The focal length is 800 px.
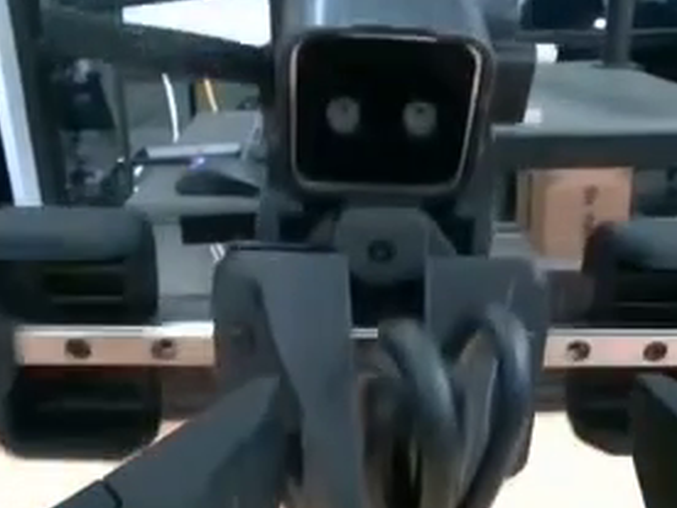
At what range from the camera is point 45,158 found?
3.538 m

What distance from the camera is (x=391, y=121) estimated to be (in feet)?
0.592

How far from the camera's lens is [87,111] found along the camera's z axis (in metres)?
3.559

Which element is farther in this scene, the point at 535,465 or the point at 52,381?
the point at 535,465

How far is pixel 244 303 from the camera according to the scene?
0.177 metres

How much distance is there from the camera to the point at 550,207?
118.76 inches

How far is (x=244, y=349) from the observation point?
17.7cm

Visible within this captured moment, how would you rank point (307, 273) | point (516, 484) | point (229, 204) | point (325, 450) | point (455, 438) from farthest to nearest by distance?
point (229, 204) > point (516, 484) > point (307, 273) > point (325, 450) > point (455, 438)

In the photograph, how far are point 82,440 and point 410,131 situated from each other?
0.361 ft

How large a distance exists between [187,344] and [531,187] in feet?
9.937

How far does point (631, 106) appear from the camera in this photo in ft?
3.342

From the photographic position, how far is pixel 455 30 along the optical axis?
0.170m

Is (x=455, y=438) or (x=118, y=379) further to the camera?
(x=118, y=379)

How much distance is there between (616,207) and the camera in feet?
9.957

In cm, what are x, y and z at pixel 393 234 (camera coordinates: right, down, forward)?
(1.3, -0.4, 18.2)

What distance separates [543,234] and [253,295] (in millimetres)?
2992

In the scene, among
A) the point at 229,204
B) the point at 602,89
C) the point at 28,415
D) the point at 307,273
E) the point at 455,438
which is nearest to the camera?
the point at 455,438

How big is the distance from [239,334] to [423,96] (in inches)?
2.64

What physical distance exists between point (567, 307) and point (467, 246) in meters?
0.033

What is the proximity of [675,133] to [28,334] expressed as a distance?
0.857 meters

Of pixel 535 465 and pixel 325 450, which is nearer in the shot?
pixel 325 450

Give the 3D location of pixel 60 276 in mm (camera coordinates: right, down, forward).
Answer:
(-64, 5, 189)

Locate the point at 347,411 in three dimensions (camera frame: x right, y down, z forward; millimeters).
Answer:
(2, 30, 151)
